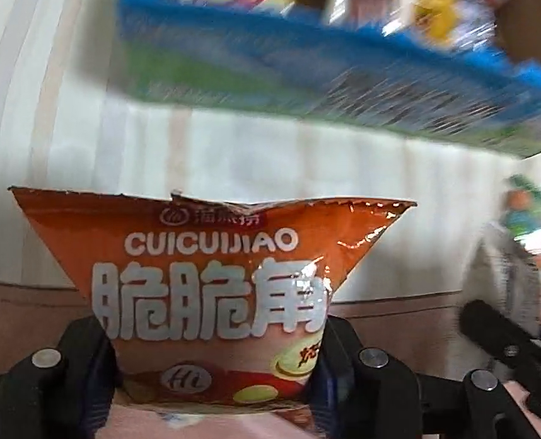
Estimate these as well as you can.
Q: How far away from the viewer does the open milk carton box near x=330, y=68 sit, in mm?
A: 182 millimeters
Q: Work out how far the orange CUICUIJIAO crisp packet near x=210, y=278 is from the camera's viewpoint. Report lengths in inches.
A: 2.8 inches
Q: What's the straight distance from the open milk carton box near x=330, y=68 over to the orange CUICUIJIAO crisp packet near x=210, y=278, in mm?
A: 146 millimeters
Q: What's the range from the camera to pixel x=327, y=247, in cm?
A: 7.8 centimeters
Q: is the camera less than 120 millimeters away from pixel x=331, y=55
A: No
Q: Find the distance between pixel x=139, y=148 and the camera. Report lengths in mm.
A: 218 millimeters
